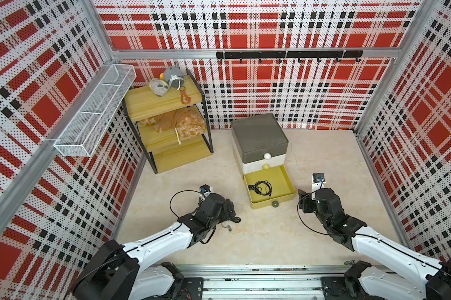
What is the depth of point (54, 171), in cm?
65.4
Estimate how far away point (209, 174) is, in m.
1.076
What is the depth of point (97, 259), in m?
0.438
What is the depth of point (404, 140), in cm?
93.0
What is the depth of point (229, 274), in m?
0.792
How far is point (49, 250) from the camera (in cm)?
63.6
